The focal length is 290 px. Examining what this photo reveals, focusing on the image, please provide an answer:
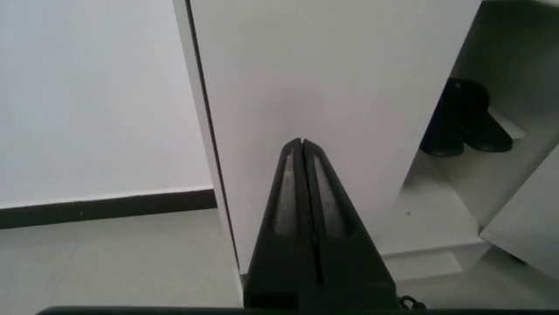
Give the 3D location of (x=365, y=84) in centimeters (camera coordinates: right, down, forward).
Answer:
(8.7, -7.7, 28.8)

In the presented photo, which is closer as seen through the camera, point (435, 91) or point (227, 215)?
point (435, 91)

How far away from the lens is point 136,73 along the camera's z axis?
1.752ft

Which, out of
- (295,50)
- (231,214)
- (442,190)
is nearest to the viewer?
(295,50)

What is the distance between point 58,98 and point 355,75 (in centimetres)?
56.9

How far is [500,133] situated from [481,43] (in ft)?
0.71

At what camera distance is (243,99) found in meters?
0.28

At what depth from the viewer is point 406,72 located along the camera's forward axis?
11.21 inches

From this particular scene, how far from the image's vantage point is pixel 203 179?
728 millimetres

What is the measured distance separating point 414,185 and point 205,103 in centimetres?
55.9

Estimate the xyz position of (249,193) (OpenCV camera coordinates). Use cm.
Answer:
(-3.7, 4.1, 36.2)

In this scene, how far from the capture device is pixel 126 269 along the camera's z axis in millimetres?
676

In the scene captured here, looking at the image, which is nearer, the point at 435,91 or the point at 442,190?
the point at 435,91

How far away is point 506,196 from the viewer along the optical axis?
51.0cm

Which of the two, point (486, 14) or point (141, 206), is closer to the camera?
point (486, 14)

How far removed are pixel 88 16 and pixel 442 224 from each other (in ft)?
2.48

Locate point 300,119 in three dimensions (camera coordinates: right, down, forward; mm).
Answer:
(23, -44, 303)

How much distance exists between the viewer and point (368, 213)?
43.6cm

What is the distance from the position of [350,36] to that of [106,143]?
0.58 meters

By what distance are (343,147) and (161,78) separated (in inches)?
15.40

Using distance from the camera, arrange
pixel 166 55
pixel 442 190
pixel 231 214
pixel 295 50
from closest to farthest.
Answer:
pixel 295 50 < pixel 231 214 < pixel 166 55 < pixel 442 190

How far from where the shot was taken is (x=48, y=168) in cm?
65.1

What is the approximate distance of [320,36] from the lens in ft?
0.82
